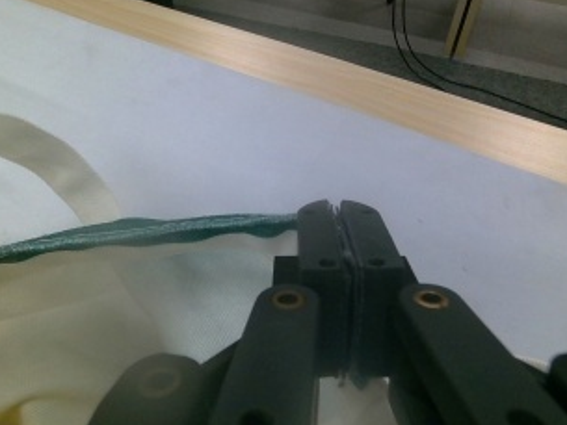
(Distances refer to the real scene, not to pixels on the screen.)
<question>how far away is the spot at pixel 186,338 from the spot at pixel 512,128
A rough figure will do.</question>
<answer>About 27 centimetres, straight-line.</answer>
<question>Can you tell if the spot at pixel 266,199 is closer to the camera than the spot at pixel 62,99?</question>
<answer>yes</answer>
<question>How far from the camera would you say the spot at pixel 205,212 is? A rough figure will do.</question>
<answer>Looks like 25 centimetres.</answer>
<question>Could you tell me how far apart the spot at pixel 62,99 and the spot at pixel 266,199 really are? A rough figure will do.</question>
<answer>It comes to 19 centimetres.</answer>
